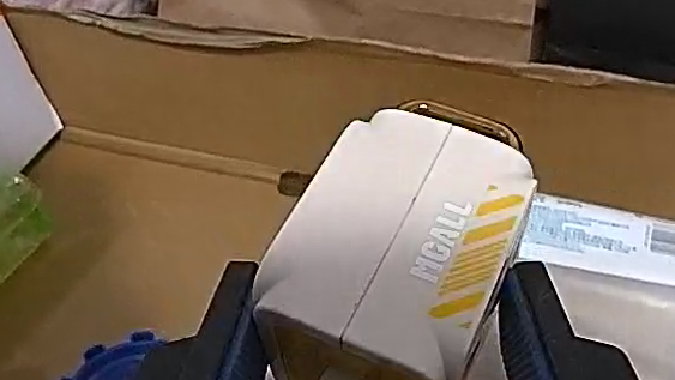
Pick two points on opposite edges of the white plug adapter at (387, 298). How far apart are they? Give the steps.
Physical size: about 3.4 cm
Edges: (264, 256), (487, 333)
Apparent size = sqrt((487 - 264)^2 + (333 - 256)^2) = 236 px
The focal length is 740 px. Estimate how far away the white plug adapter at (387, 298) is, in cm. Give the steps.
Distance from the camera = focal length * physical size / apparent size = 740 * 3.4 / 236 = 10.7 cm
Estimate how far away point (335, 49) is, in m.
0.264
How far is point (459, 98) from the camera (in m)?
0.261
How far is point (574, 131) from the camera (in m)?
0.257
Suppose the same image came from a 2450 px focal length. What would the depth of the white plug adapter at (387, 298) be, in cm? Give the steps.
Distance from the camera = focal length * physical size / apparent size = 2450 * 3.4 / 236 = 35.3 cm
